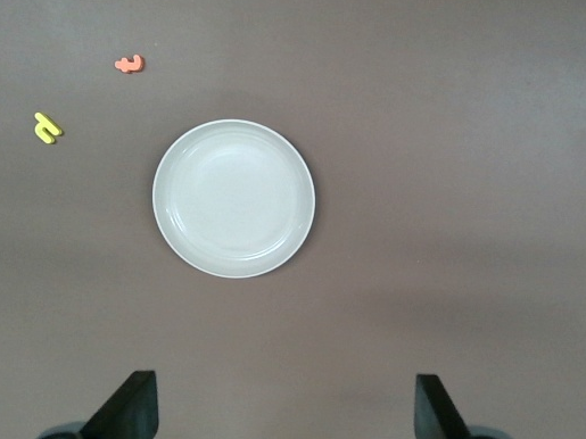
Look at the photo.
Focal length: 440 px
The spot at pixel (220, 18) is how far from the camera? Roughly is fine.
21 inches
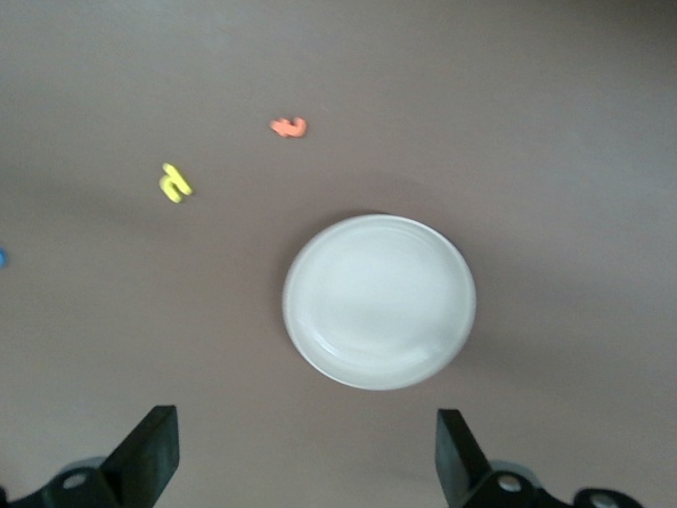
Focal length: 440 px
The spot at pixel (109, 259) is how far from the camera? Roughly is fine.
19 inches
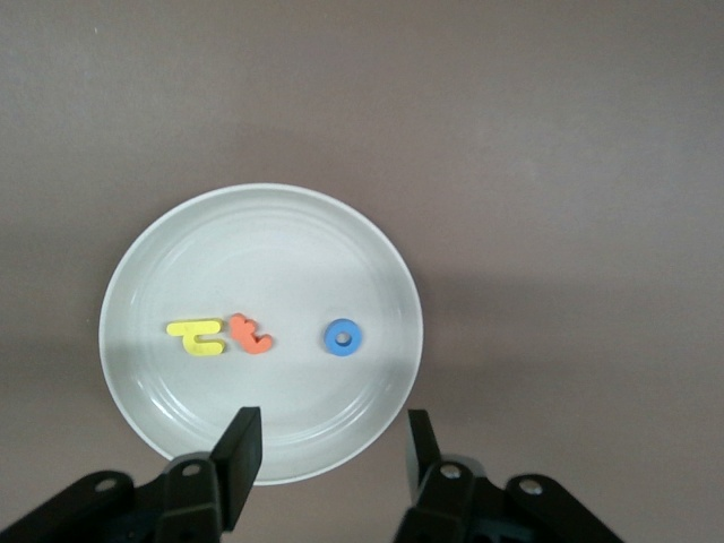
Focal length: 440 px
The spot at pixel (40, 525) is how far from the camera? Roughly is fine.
4 inches
